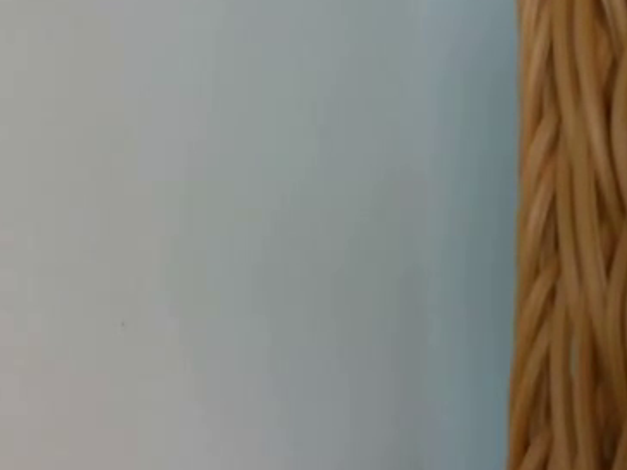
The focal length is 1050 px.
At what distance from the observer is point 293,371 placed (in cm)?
28.7

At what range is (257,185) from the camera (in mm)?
288

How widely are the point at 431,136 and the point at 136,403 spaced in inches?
5.30

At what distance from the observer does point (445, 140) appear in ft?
1.117

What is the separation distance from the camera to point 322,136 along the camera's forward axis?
306mm

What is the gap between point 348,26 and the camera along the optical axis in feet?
1.047

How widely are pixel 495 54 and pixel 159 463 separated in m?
0.187

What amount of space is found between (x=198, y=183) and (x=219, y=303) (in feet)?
0.103

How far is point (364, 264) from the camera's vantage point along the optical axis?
1.017 feet

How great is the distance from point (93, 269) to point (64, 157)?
0.088 feet

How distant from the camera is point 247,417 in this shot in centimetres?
27.5

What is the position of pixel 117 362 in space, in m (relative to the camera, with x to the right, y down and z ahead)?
(-0.046, 0.030, 0.253)

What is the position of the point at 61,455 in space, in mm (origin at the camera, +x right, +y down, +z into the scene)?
(-57, 50, 241)

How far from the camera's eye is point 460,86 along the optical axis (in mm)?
349

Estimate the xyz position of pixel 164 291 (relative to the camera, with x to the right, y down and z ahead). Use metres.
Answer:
(-0.037, 0.014, 0.264)

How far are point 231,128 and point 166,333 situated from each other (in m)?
0.059

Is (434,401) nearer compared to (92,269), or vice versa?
(92,269)

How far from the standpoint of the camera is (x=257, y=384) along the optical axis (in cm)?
27.8

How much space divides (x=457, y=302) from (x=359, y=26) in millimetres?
91
